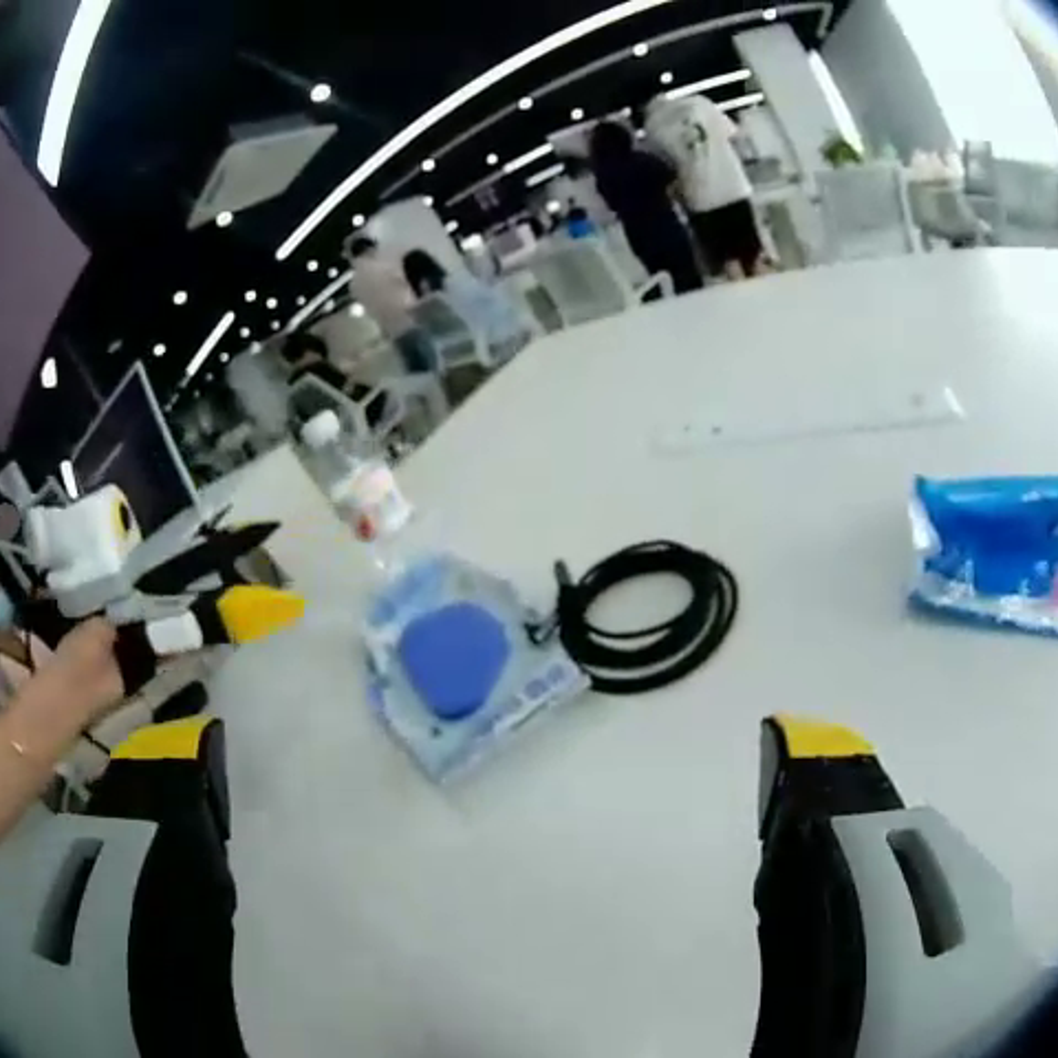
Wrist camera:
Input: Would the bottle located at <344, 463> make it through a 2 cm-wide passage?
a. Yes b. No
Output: b
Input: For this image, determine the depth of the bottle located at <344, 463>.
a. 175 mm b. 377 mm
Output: b
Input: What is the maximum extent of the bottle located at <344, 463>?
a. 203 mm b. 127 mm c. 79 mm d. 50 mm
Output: b
